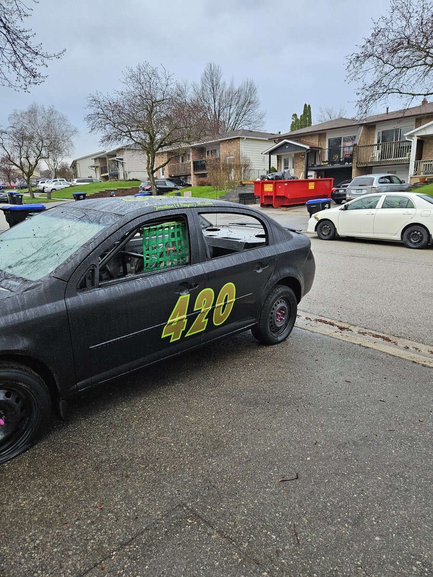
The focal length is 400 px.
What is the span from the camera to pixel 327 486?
7.92 feet

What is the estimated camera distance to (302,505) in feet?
7.45

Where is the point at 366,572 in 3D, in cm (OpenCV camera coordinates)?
(71, 135, 188)

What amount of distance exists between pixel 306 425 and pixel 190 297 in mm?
1376

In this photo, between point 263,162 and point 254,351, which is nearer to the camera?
point 254,351

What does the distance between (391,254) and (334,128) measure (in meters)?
25.8

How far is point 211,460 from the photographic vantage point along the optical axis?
2.63 metres

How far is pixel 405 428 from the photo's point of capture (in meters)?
2.98

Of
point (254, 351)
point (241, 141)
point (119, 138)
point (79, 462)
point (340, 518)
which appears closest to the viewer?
point (340, 518)

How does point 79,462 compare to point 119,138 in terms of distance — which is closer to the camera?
point 79,462

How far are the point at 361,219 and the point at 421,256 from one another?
2.38m

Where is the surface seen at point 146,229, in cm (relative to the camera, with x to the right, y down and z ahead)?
(-58, -49, 330)

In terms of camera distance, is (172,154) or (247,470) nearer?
(247,470)

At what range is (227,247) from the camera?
172 inches

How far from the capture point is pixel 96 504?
228cm

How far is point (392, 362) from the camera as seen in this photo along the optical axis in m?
4.11

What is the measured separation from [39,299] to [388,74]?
75.1 feet

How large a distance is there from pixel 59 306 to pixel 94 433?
0.98m

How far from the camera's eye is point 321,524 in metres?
2.14

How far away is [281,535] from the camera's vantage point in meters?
2.07

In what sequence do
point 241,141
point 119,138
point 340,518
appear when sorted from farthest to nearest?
point 241,141 → point 119,138 → point 340,518

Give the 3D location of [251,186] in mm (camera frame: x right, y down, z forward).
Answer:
(2720, -7863, 30562)

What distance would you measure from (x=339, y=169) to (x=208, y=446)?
1324 inches
